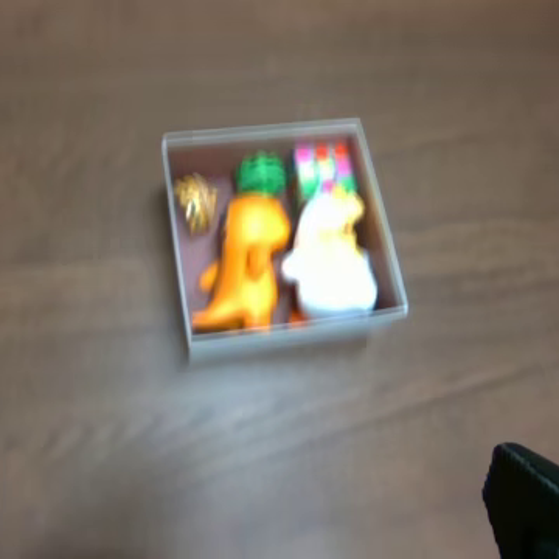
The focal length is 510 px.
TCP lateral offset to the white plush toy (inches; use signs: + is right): 2.9
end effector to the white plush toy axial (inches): 13.5
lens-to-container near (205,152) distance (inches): 19.1
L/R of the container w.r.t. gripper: left
